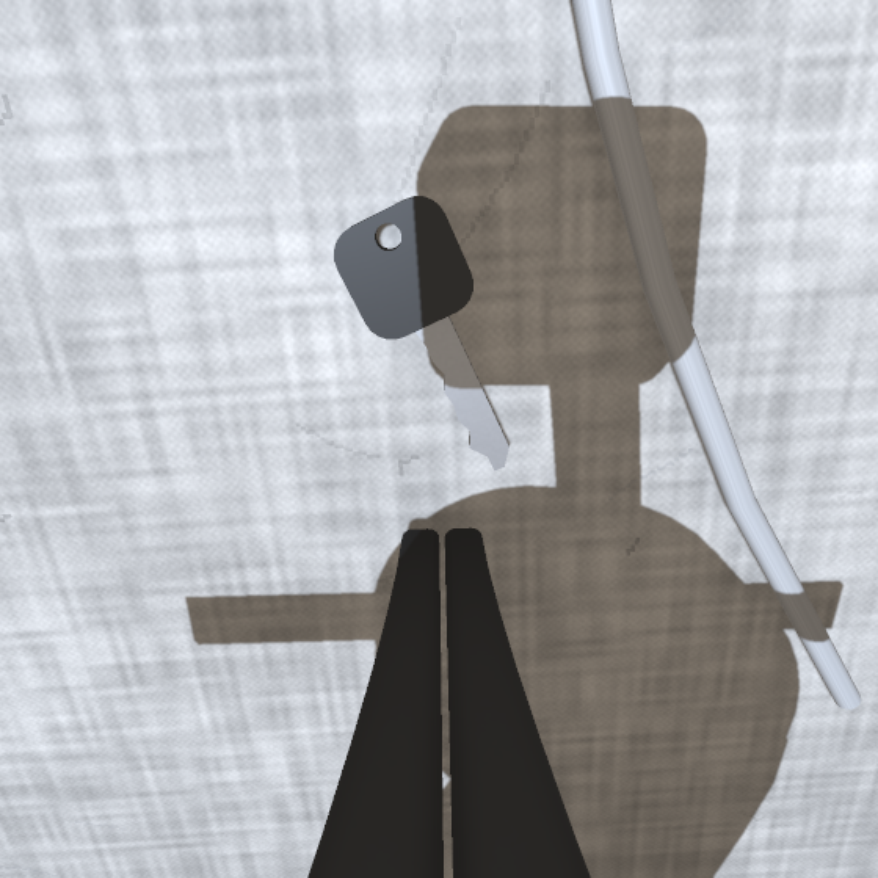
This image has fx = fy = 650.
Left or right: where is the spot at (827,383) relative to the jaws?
right
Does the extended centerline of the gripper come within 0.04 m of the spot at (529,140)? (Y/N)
N
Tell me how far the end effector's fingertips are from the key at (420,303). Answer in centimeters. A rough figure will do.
4
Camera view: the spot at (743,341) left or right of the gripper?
right
